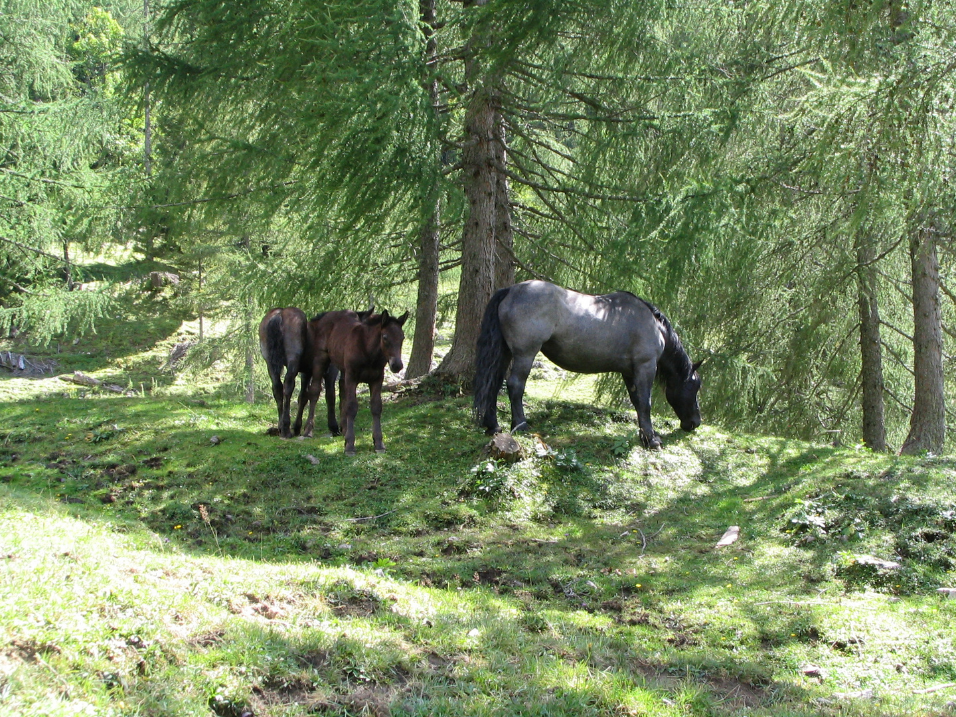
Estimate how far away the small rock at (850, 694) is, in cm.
410.2
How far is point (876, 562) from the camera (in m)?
5.92
